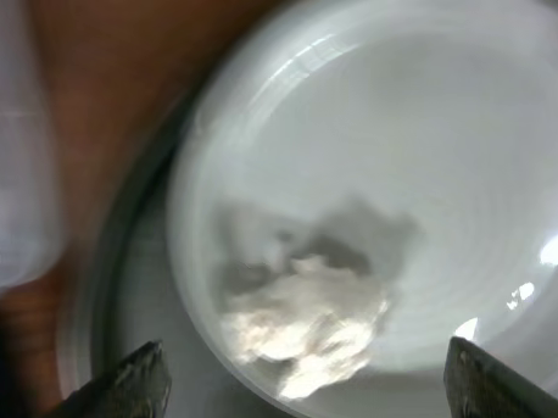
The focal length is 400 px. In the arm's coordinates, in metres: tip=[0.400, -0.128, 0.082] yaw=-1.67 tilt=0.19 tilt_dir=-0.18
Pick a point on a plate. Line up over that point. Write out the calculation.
Plate: pixel (424, 139)
Going straight down, the gripper lands at: (305, 243)
Error right in the picture ≈ 0.051 m
Error up in the picture ≈ 0.047 m
Picture right, in the arm's axes = (cos(yaw), sin(yaw)) = (cos(-1.67), sin(-1.67)) = (-0.099, -0.995)
Picture up, in the arm's axes = (-sin(yaw), cos(yaw)) = (0.995, -0.099)
Move = error right · picture right + error up · picture up = 0.051 · (-0.099, -0.995) + 0.047 · (0.995, -0.099) = (0.042, -0.055) m
Goal = tip + move = (0.400, -0.128) + (0.042, -0.055) = (0.442, -0.183) m
Distance to move = √(0.042² + (-0.055)²) = 0.069 m
Lined up before the move (within 0.02 m)? 0.069 ≥ 0.02, so no
